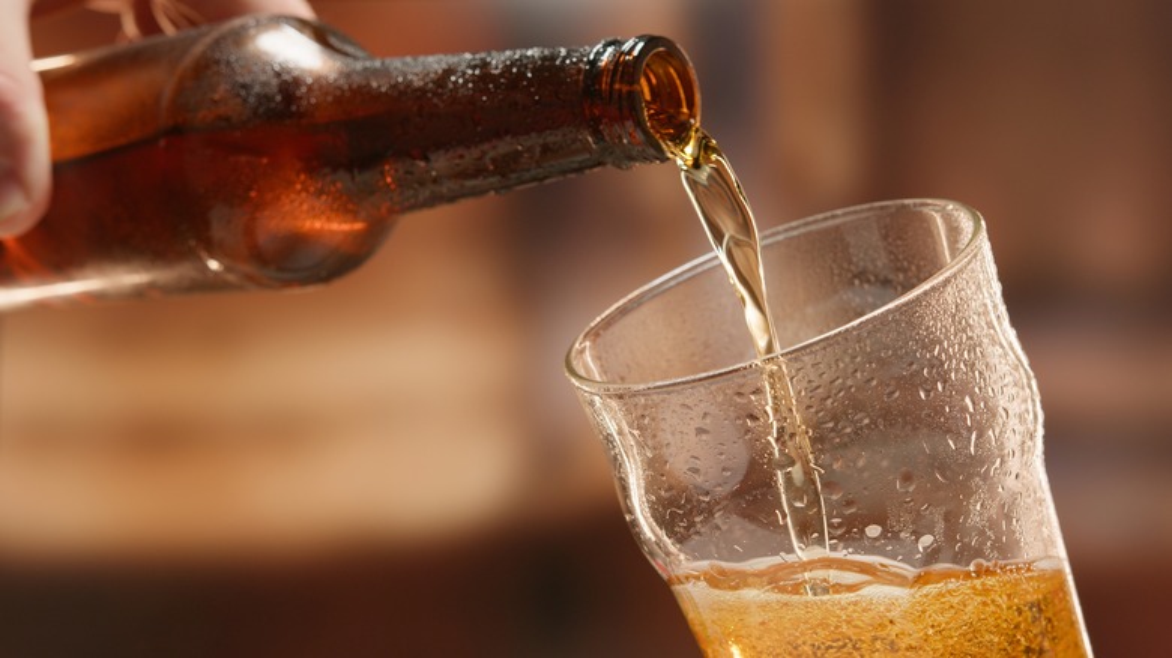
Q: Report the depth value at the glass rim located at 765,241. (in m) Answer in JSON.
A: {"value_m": 0.416}
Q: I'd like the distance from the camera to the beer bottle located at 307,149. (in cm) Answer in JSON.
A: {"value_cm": 47.3}
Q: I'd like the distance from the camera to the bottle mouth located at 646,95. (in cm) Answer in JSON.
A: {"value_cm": 42.2}
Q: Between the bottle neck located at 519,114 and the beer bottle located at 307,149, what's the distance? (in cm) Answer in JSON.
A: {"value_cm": 6.0}
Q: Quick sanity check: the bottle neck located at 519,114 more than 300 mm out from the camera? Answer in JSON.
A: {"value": true}
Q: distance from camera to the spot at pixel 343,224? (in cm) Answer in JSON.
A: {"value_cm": 48.5}
